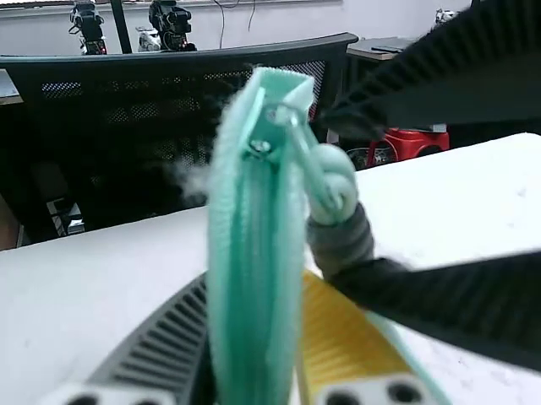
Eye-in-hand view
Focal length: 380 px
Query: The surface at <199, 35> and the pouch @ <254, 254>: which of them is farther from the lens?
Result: Looks like the surface at <199, 35>.
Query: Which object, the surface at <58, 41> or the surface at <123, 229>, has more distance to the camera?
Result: the surface at <58, 41>
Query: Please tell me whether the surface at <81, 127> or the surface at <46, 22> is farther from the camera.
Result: I'd go with the surface at <46, 22>.
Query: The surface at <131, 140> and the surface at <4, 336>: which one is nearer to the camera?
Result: The surface at <4, 336> is nearer the lens.
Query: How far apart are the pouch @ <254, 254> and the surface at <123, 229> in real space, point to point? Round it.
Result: Estimated: 43 cm.
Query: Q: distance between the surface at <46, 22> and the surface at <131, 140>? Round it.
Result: Around 141 cm, point to point.
